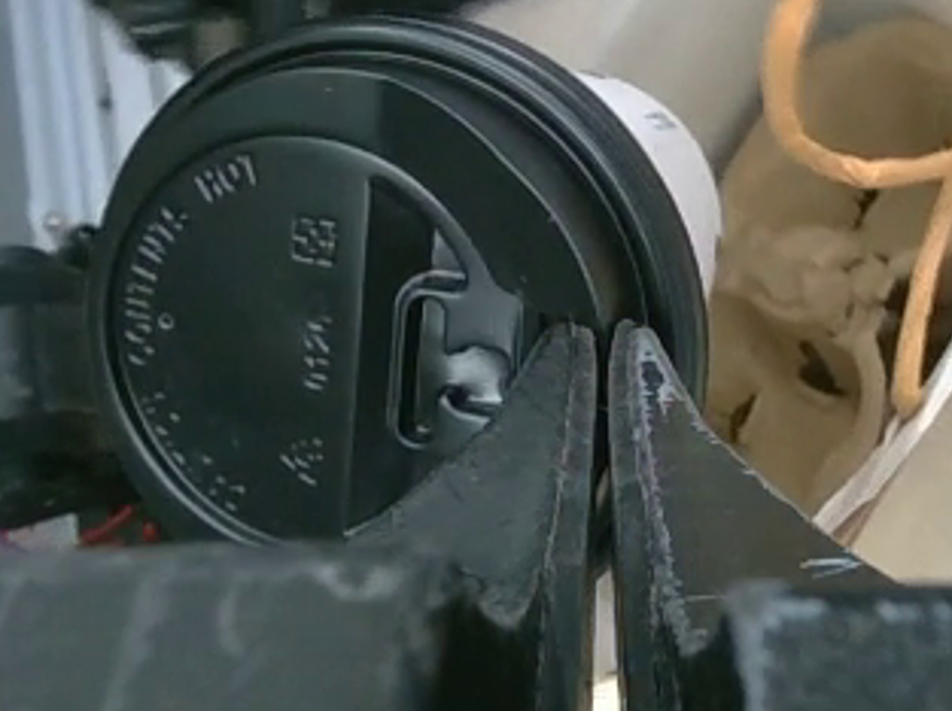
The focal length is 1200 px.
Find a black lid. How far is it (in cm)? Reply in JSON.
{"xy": [360, 217], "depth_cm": 15.5}
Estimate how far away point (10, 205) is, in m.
0.574
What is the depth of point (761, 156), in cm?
40.5
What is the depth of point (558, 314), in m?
0.151
